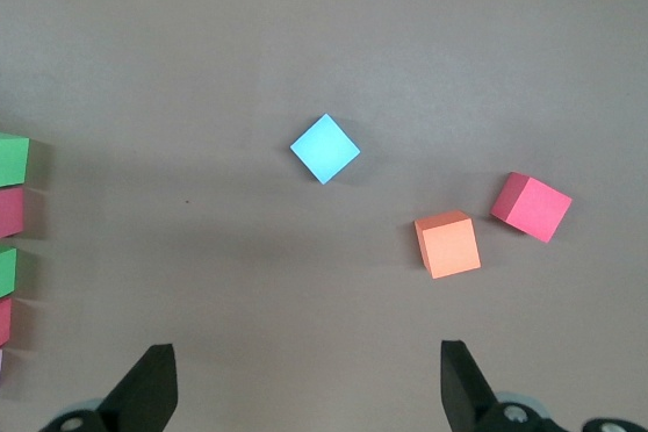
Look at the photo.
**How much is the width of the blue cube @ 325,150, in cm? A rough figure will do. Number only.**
6

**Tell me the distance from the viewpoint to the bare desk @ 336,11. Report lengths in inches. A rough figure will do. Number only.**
22

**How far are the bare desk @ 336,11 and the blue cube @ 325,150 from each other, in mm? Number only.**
182

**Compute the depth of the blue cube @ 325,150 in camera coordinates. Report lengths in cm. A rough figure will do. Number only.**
53

